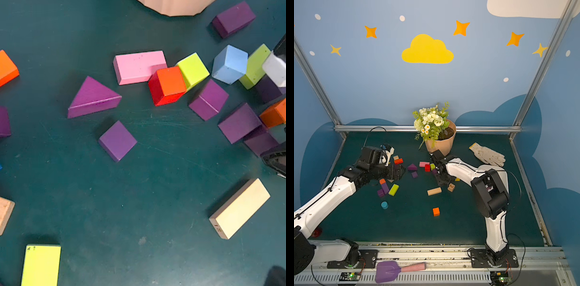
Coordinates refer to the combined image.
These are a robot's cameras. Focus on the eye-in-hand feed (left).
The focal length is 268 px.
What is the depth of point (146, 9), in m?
0.347
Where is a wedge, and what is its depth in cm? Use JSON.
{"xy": [94, 97], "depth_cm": 26.9}
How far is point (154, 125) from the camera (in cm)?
30.9
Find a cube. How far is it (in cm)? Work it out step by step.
Location: (118, 140)
Edges: (107, 130), (127, 152)
Apparent size = sqrt((127 - 107)^2 + (152 - 130)^2) = 30 px
Physical size: about 3.0 cm
Depth = focal length * physical size / apparent size = 268 * 3.0 / 30 = 26.8 cm
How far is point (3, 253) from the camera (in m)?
0.240
